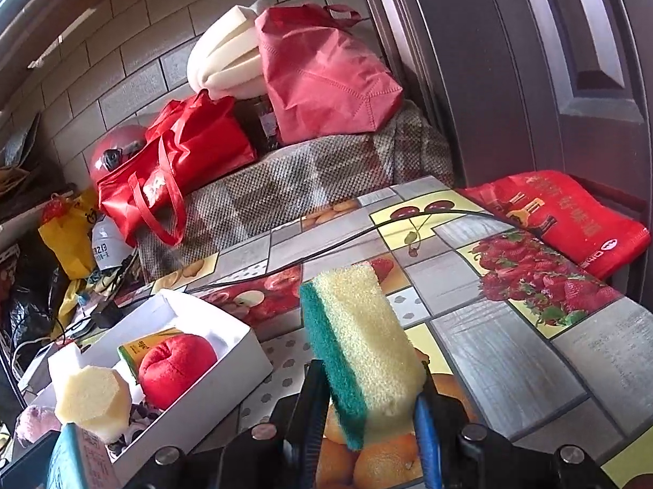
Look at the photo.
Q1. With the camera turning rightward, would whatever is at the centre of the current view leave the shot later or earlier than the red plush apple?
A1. later

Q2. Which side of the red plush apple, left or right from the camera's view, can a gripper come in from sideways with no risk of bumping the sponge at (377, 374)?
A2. left

